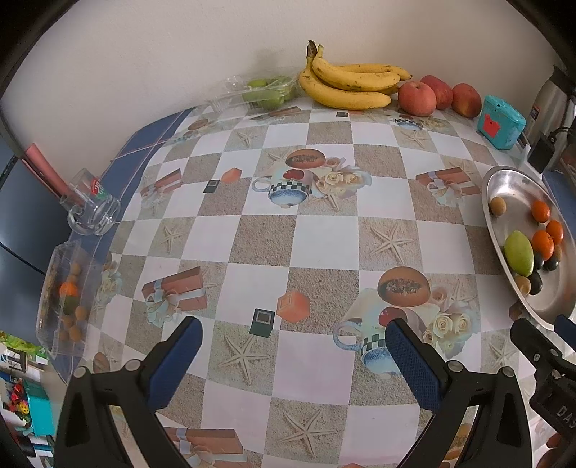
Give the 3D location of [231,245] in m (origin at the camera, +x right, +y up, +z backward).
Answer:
(-0.067, 0.009, -0.239)

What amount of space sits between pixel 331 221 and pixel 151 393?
8.49 inches

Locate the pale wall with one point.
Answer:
(162, 54)

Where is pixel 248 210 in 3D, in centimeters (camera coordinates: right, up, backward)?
(-5.2, 5.1, -25.7)

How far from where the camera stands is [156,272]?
242 millimetres

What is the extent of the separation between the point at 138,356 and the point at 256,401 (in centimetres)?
15.5

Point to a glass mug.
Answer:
[90,206]

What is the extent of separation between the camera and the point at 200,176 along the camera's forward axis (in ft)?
1.00

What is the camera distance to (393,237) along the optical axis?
21.0cm

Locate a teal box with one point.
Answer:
(499,121)

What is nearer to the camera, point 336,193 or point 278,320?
point 278,320

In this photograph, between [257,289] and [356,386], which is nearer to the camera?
[356,386]

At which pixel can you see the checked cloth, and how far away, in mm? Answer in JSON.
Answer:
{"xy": [324, 244], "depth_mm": 220}

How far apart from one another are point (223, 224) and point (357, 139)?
0.22m

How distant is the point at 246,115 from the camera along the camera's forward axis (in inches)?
14.63

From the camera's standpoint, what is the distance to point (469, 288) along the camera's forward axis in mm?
170

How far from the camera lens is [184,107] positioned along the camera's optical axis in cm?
46.8

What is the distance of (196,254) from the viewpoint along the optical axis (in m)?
0.24

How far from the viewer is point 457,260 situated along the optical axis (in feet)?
0.61

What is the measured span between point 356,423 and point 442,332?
0.364 ft

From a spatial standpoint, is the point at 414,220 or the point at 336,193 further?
the point at 336,193
